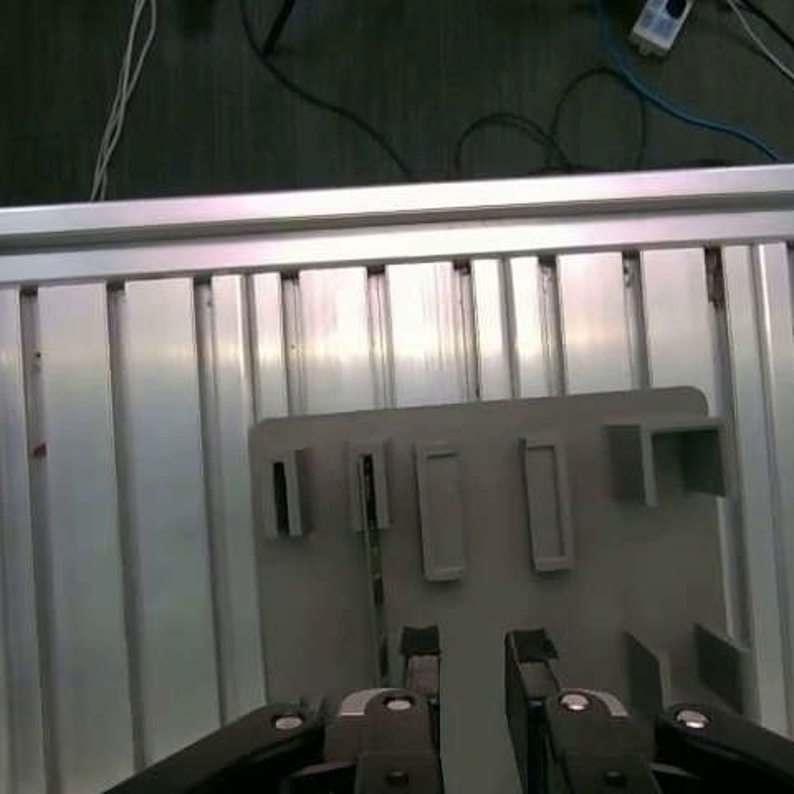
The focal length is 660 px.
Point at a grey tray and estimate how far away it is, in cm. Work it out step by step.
Position in the image: (632, 581)
Edge pixels: (261, 615), (720, 580)
Size in the image = sqrt((720 - 261)^2 + (615 - 580)^2) = 460 px
Actual size: about 20.7 cm
Distance from the camera = focal length * actual size / size in the image = 660 * 20.7 / 460 = 29.7 cm
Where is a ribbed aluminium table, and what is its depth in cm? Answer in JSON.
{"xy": [71, 545], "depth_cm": 29.5}
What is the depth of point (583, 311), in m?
0.306
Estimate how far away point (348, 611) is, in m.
0.291
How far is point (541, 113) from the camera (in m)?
1.164
